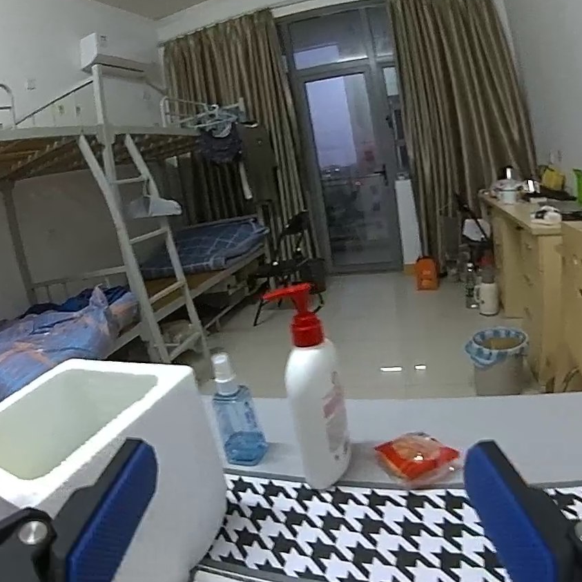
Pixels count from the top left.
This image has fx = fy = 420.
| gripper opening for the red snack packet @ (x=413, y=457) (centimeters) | 6.2 |
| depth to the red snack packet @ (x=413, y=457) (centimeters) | 39.2 |
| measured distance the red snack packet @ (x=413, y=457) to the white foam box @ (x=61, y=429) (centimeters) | 34.9 |
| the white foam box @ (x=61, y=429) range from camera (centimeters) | 35.9 |
